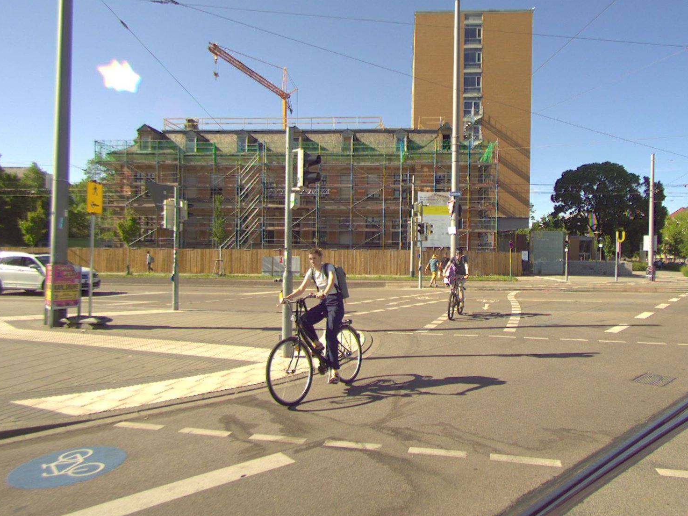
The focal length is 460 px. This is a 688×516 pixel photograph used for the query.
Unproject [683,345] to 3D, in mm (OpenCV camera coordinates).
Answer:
(5983, 1481, 7765)

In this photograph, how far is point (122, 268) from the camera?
1633 inches

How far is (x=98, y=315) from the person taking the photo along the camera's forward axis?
12.0 m

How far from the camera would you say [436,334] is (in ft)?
30.8

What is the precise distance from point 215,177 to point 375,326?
130 ft

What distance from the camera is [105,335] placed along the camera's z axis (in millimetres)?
8873

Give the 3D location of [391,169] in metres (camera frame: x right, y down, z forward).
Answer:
(4.62, -8.13, 44.24)

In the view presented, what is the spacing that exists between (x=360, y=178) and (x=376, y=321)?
34457 millimetres

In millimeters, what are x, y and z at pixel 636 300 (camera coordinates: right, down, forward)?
(9894, 1393, 15005)

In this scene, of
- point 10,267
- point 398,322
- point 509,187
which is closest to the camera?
point 398,322

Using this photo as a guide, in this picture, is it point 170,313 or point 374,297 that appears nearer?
point 170,313

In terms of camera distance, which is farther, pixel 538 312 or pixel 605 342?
pixel 538 312

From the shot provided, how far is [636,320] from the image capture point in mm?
10822

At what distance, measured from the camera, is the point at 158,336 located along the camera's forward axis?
892cm

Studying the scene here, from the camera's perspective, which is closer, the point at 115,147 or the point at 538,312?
the point at 538,312

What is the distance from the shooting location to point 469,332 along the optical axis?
967 cm

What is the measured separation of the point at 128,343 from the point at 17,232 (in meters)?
47.9

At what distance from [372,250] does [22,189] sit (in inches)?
1369

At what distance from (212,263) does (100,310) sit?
27167 millimetres

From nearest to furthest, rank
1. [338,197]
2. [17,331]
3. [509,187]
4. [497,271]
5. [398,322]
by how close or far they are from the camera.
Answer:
[17,331], [398,322], [497,271], [338,197], [509,187]

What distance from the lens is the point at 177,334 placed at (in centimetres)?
914

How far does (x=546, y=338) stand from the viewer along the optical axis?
8722mm

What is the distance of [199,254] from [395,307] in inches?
1168
